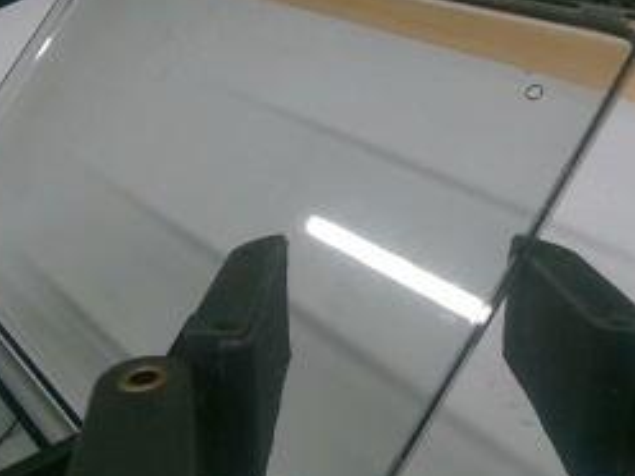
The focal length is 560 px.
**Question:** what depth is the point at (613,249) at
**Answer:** 19.1 cm.

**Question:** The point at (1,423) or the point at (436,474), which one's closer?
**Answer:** The point at (436,474).

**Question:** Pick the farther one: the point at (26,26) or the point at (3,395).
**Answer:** The point at (26,26).

